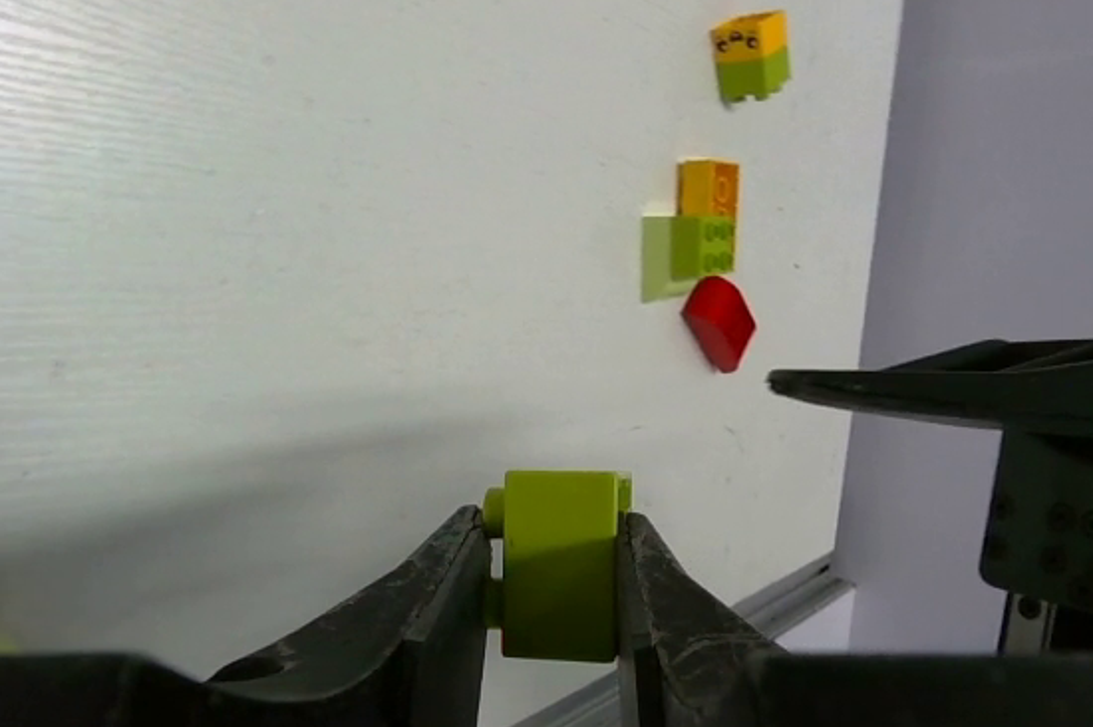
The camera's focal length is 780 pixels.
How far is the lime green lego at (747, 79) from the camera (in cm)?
46.1
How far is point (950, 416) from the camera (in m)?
0.151
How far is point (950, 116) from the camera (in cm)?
69.9
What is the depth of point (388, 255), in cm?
30.8
